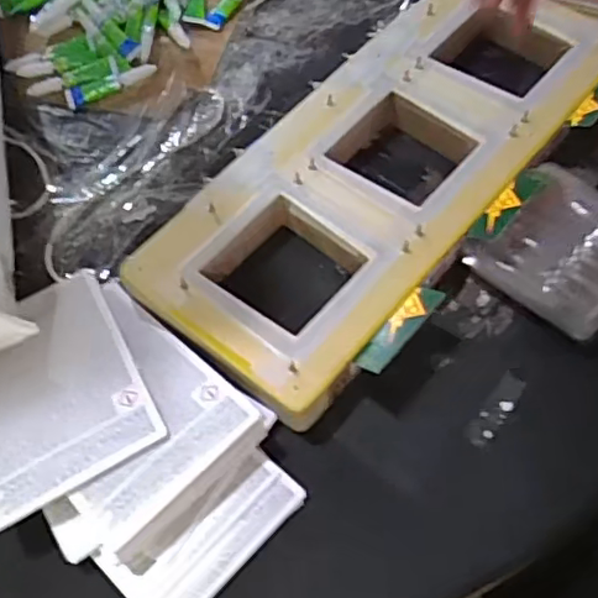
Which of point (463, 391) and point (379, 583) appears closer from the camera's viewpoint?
point (379, 583)

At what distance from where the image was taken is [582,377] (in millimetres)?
481

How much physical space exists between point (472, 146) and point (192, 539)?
346mm

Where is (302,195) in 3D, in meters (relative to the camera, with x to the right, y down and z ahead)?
(0.002, -0.075, 0.515)

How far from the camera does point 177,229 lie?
0.502 metres

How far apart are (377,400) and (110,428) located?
172 mm

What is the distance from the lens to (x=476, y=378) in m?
0.476

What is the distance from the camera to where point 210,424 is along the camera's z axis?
424 mm

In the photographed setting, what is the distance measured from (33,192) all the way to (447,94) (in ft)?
1.113

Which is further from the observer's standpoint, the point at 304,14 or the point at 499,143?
the point at 304,14

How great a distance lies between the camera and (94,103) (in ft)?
2.002

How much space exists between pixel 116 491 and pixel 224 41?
16.67 inches

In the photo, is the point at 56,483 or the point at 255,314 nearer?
the point at 56,483

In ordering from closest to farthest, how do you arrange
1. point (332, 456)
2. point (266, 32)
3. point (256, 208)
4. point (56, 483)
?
point (56, 483), point (332, 456), point (256, 208), point (266, 32)

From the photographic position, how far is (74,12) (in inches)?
25.50

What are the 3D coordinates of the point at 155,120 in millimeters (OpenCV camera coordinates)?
(-124, -153, 604)

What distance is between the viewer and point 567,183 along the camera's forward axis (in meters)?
0.524

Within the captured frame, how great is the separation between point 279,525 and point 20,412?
0.180 meters

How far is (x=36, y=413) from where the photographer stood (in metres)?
0.440

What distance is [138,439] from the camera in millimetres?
420

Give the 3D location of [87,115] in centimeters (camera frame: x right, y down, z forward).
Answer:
(-18.4, -15.9, 60.7)

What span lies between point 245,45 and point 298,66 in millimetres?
55

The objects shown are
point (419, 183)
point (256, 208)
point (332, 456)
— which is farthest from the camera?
point (419, 183)
